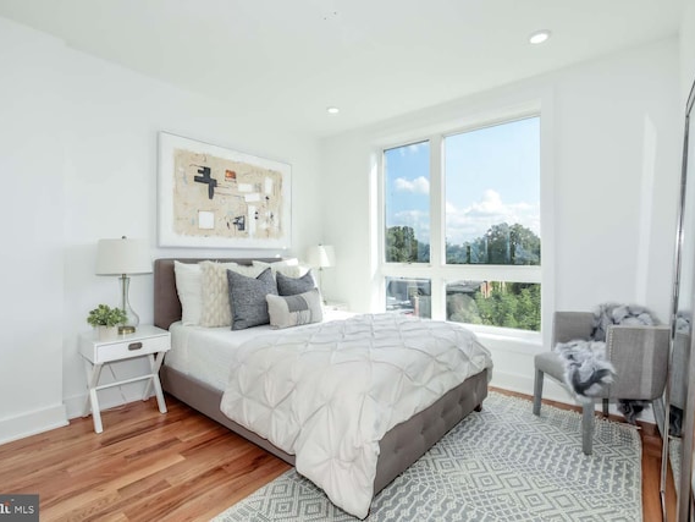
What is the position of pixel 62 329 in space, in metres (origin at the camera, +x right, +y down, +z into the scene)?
(-2.06, 0.50, 2.70)

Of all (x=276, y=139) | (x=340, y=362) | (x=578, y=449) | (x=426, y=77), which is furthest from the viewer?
(x=276, y=139)

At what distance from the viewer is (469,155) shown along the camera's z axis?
3819mm

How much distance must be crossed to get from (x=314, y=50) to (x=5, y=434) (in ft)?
10.9

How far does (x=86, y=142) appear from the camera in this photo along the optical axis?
282 cm

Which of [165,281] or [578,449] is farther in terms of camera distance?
[165,281]

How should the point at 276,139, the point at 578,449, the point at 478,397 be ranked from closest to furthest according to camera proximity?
the point at 578,449
the point at 478,397
the point at 276,139

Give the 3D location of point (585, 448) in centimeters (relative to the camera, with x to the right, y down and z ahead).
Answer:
(142, 111, 223)

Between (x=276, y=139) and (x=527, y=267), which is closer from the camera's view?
(x=527, y=267)

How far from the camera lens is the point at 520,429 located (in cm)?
255

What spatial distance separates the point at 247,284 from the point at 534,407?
237 cm

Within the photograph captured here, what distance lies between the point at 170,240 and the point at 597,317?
347 centimetres

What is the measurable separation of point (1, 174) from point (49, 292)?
0.82 m

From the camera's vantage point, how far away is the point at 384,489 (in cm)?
192

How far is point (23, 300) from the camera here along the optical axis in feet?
8.15

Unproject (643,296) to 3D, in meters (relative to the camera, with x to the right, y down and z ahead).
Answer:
(2.14, 0.26, 2.71)

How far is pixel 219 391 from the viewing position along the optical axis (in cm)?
247

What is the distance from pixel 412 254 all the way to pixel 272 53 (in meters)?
2.45

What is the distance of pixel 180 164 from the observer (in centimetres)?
331

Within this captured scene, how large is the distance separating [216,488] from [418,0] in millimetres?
2959

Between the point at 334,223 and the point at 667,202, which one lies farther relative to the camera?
the point at 334,223

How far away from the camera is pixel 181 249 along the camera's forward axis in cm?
340

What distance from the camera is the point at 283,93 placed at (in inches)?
137
